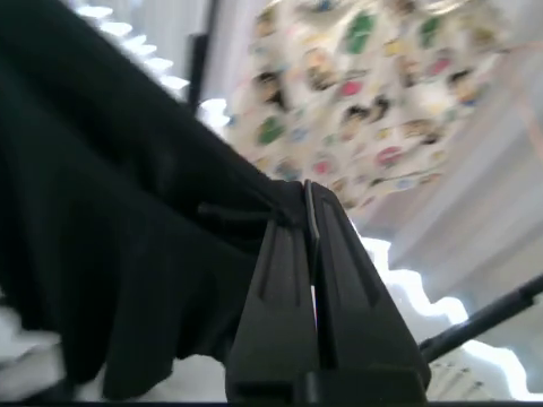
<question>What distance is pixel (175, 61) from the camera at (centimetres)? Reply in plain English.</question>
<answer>Pixel (175, 61) appears at a camera distance of 154cm.</answer>
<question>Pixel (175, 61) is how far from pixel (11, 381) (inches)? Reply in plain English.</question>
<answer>The actual distance between pixel (11, 381) and pixel (175, 61) is close to 50in.</answer>
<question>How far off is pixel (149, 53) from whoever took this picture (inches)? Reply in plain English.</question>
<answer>Pixel (149, 53) lies at roughly 64in from the camera.</answer>
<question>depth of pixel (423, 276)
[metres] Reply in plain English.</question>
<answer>From the viewpoint of this photo, pixel (423, 276) is 1.25m away.</answer>
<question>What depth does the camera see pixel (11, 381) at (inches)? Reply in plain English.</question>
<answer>In this image, the depth of pixel (11, 381) is roughly 27in.</answer>
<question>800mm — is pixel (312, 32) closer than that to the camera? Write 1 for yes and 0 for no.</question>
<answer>1</answer>
